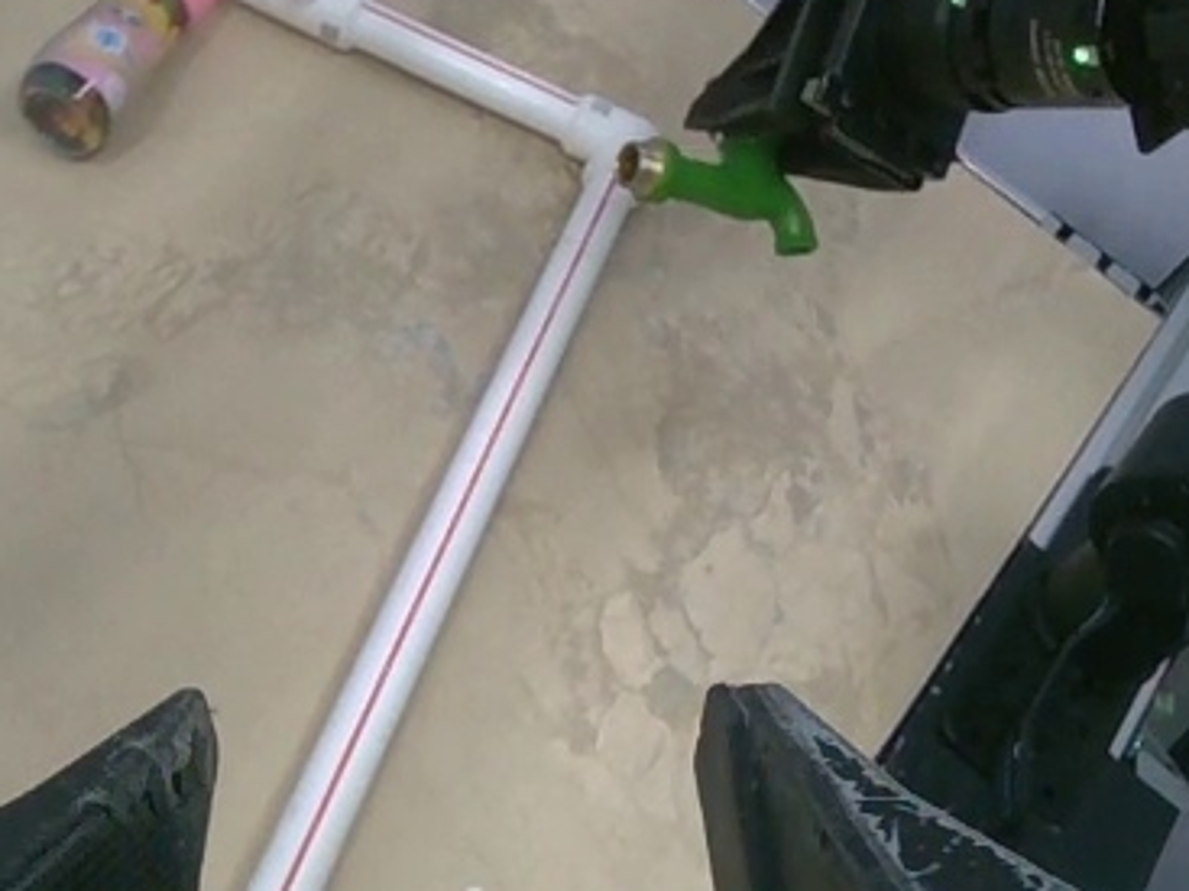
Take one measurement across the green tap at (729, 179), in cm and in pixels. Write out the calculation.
Actual size ≈ 8.3 cm
Edge pixels: (636, 143), (808, 210)
Apparent size = √((808 − 636)² + (210 − 143)²) = 185 px
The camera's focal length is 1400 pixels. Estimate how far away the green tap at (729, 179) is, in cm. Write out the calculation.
Depth = focal length × actual size ÷ apparent size = 1400 × 8.3 ÷ 185 = 62.8 cm
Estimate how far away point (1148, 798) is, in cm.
62.6
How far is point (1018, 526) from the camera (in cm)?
69.7
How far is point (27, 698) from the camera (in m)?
0.523
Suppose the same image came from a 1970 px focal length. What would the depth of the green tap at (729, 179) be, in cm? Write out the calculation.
Depth = focal length × actual size ÷ apparent size = 1970 × 8.3 ÷ 185 = 88.4 cm
